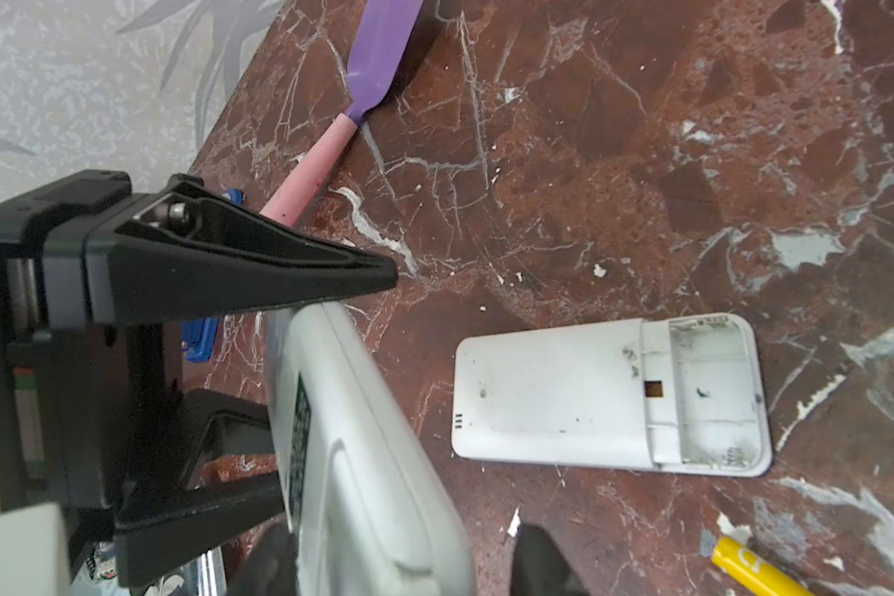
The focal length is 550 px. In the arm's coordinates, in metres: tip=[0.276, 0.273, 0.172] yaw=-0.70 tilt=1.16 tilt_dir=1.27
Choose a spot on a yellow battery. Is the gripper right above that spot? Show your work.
Yellow battery: at (741, 562)
Going straight down, the gripper lands at: (390, 550)
Offset right in the picture ≈ 0.019 m
Offset up in the picture ≈ 0.000 m
Picture right, in the arm's axes = (cos(yaw), sin(yaw)) = (cos(-0.70), sin(-0.70)) = (0.765, -0.644)
Picture up, in the arm's axes = (-sin(yaw), cos(yaw)) = (0.644, 0.765)
Move = offset right · picture right + offset up · picture up = 0.019 · (0.765, -0.644) + 0.000 · (0.644, 0.765) = (0.015, -0.012) m
New position = tip + move = (0.276, 0.273) + (0.015, -0.012) = (0.291, 0.261) m
Distance to move = √(0.015² + (-0.012)²) = 0.019 m
Lined up (within 0.02 m)? 0.019 < 0.02, so yes
